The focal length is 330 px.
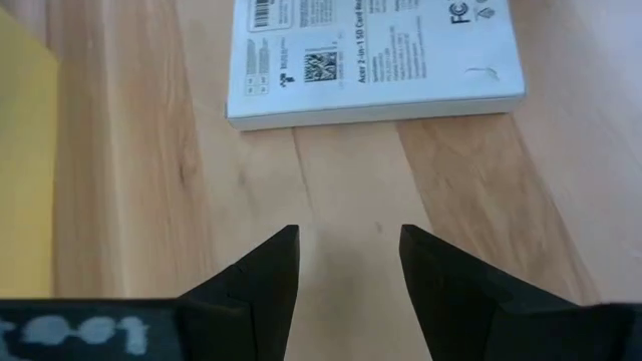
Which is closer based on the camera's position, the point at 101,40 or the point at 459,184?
the point at 459,184

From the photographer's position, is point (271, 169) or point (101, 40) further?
point (101, 40)

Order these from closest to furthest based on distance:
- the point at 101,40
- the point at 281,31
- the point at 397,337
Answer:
the point at 397,337
the point at 281,31
the point at 101,40

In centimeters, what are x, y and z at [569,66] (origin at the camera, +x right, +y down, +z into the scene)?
(10.4, -4.9, 13.6)

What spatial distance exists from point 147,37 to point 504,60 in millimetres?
175

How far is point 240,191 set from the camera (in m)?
0.14

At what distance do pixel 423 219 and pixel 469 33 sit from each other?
7.5cm

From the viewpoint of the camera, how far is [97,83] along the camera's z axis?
0.17 meters

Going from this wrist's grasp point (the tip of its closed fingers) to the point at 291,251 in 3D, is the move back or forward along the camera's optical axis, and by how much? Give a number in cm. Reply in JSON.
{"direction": "back", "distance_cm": 2.2}

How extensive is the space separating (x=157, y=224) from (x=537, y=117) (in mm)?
169

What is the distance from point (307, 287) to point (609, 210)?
11.7 cm

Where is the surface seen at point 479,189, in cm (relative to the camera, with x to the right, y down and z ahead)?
(6.2, 0.2, 12.9)

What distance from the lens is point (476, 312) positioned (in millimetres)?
64

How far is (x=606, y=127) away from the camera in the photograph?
0.418ft

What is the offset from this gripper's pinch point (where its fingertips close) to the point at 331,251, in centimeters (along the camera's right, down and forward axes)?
(-0.7, 0.8, 2.1)

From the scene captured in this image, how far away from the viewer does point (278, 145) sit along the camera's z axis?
0.15m

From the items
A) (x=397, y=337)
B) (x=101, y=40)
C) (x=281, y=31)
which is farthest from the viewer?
(x=101, y=40)

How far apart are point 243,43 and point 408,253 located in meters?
0.11

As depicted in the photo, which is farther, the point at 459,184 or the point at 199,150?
the point at 199,150

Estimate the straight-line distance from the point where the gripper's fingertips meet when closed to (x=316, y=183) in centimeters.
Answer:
3.8

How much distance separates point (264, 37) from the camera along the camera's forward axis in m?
0.14

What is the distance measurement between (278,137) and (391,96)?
5.3 cm

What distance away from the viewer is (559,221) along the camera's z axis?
0.398 feet

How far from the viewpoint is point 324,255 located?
13.1 cm

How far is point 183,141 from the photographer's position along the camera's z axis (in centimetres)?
15.4

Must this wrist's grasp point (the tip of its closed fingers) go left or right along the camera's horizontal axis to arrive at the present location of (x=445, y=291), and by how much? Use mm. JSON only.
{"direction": "right", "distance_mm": 18}

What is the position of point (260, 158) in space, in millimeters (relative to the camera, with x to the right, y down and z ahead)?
(-28, -11, 146)
